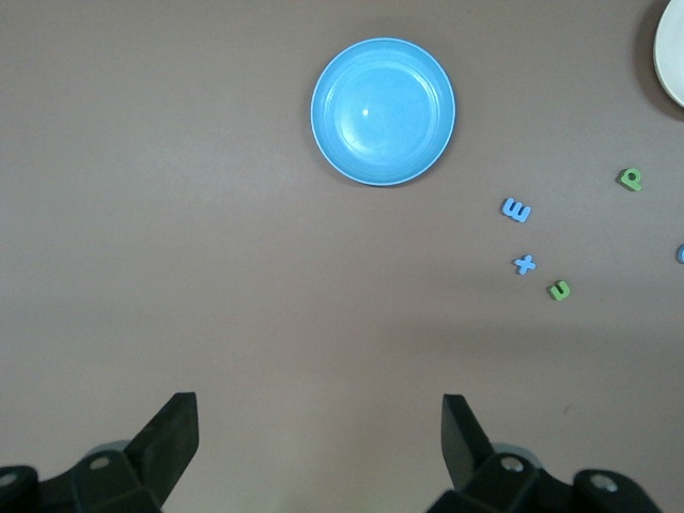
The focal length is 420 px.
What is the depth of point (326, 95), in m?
0.58
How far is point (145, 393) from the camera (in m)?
0.67
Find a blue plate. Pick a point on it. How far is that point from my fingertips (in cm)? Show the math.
Where the fingertips would meet: pixel (319, 417), depth: about 16.4 cm
Blue plate: pixel (383, 102), depth: about 59.0 cm
Ahead = object depth - fingertip depth = 59.0 - 16.4 = 42.6 cm
Right of the fingertips: about 6.4 cm
Down from the fingertips: about -28.9 cm
Distance = sqrt(ahead^2 + right^2 + down^2) = sqrt(42.6^2 + 6.4^2 + (-28.9)^2) = 51.9 cm
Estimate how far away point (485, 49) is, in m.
0.58
